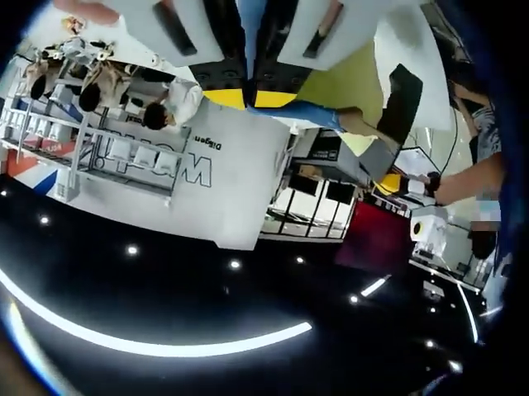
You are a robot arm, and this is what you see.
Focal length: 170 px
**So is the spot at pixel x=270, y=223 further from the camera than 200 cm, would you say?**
Yes.

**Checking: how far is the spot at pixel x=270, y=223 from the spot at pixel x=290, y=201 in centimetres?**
71 cm.

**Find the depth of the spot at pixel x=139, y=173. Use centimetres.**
232 cm.

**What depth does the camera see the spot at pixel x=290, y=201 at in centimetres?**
424 cm.

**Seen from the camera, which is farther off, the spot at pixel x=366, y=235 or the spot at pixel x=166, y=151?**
The spot at pixel x=166, y=151.

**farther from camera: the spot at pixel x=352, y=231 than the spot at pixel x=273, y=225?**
No.

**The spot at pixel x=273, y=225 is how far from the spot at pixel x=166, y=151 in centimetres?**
305 cm.

